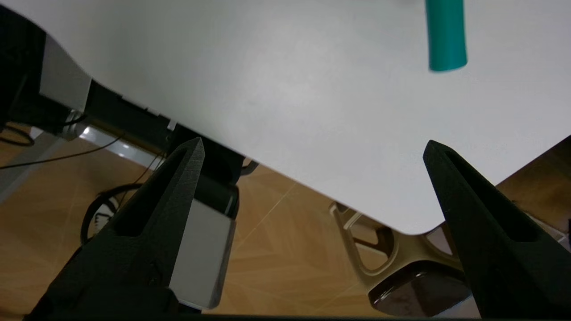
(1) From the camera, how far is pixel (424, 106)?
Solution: around 26.0 centimeters
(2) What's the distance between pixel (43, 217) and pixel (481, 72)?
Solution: around 162.1 centimeters
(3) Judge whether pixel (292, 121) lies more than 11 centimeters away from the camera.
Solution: yes
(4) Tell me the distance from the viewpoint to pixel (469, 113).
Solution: around 26.6 centimeters
